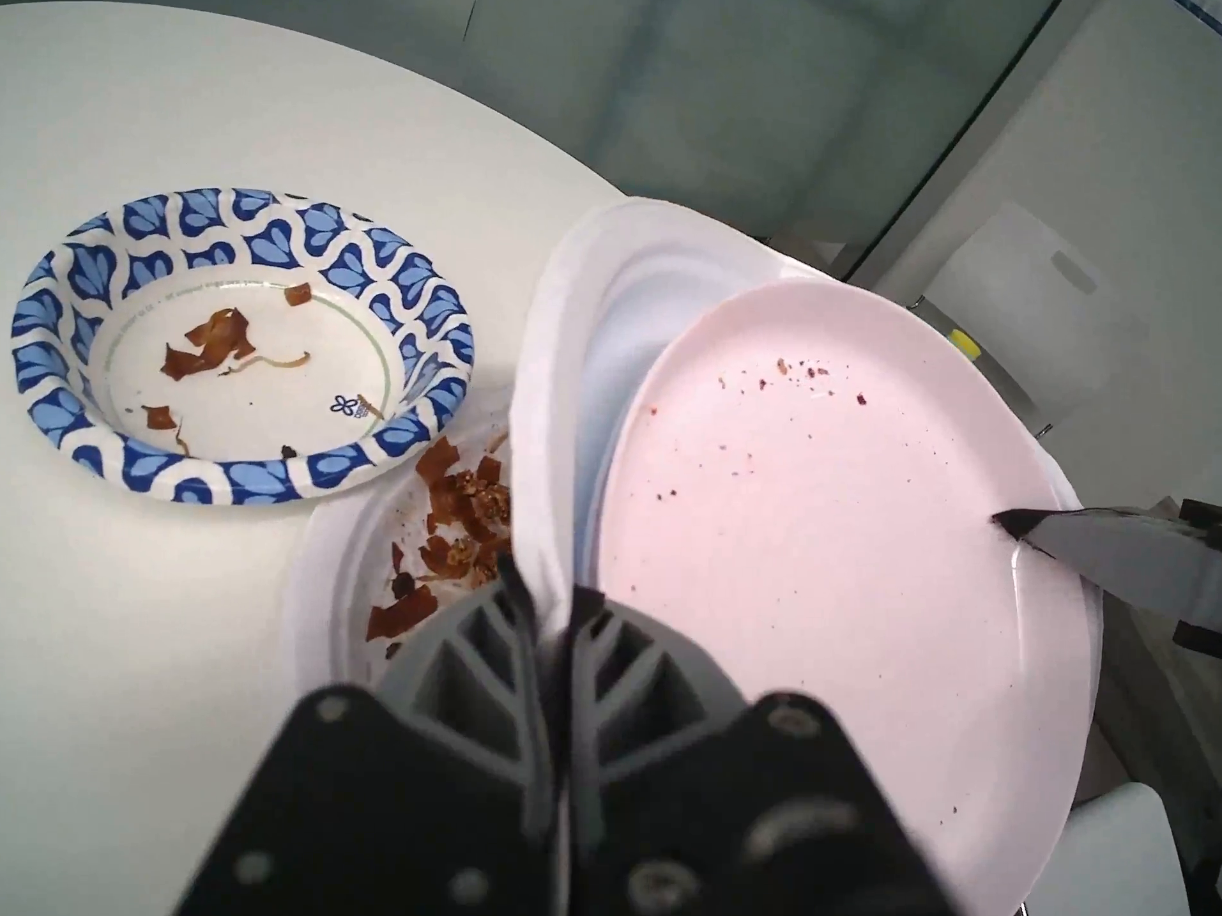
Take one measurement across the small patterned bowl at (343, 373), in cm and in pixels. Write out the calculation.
Physical size ≈ 17.6 cm
Edges: (11, 345), (473, 345)
Apparent size = 473 - 11 = 462 px
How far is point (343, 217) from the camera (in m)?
0.304
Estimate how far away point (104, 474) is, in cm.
18.2
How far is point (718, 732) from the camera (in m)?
0.072
